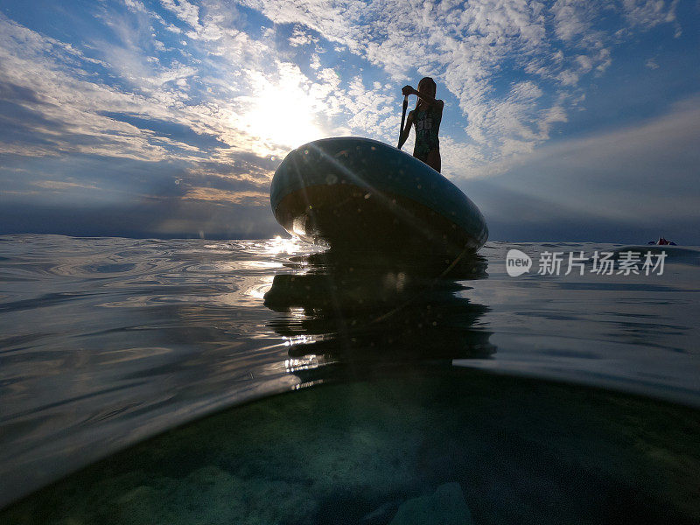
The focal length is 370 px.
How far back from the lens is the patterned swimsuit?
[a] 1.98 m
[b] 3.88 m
[b]
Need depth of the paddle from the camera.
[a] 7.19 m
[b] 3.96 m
[b]
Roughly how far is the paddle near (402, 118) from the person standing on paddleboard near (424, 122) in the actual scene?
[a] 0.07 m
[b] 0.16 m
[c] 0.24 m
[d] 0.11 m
[c]
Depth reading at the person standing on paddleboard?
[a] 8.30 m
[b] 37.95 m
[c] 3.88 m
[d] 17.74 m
[c]
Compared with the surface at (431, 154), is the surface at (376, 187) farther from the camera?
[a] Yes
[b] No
[b]
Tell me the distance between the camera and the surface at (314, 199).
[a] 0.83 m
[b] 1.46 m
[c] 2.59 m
[c]
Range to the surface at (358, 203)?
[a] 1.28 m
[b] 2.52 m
[b]
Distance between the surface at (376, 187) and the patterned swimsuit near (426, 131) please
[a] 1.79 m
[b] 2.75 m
[a]
